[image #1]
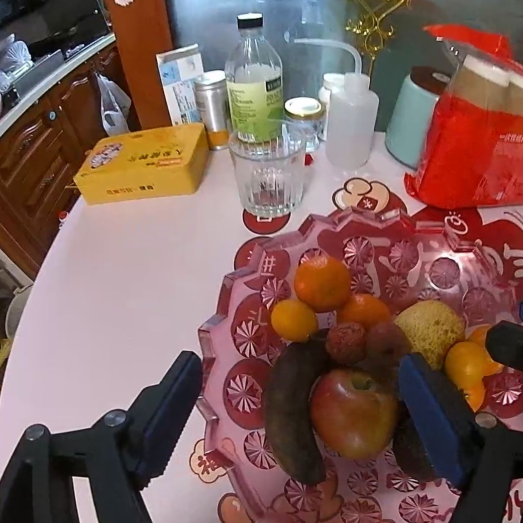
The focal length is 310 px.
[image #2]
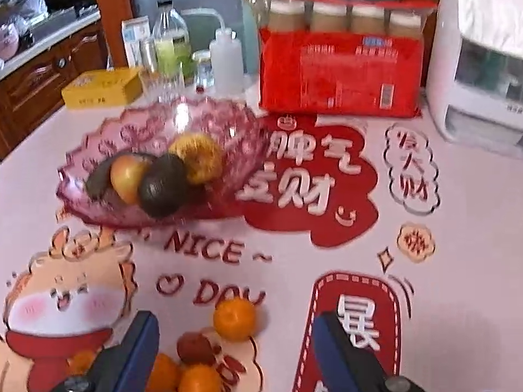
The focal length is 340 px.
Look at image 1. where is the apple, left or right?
right
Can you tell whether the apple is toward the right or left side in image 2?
left
